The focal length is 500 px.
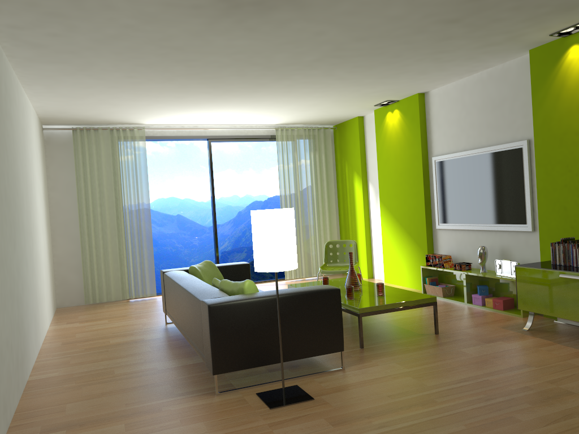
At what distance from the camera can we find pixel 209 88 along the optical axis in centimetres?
563

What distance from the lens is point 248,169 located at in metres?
14.5

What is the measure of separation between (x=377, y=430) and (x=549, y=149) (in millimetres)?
3377

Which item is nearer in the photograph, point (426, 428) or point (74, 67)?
point (426, 428)

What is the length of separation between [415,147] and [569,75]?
2.37 metres

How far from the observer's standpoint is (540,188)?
490cm

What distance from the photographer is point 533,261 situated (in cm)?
516

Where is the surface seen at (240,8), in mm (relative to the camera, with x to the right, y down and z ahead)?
(-340, -1435, 3444)

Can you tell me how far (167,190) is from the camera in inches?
548

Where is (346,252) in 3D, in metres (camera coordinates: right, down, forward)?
(0.77, 0.48, 6.75)

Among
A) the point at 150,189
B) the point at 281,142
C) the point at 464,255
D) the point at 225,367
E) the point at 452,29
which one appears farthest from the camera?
the point at 150,189

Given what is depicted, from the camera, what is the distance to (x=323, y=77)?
5452 millimetres

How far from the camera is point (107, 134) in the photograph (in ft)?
24.3

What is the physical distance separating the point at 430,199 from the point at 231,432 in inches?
183

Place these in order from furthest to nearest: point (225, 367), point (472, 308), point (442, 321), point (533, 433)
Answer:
point (472, 308), point (442, 321), point (225, 367), point (533, 433)

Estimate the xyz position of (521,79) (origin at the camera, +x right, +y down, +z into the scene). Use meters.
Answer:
(2.38, -1.42, 5.16)

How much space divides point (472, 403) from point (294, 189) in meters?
5.78

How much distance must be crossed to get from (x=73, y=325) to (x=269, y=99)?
3.67 metres

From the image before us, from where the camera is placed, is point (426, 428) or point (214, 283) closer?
point (426, 428)

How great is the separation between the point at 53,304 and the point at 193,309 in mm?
3776

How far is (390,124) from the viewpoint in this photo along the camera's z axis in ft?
23.7

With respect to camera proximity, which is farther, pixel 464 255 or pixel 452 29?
pixel 464 255

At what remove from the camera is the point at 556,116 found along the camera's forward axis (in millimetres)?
4687
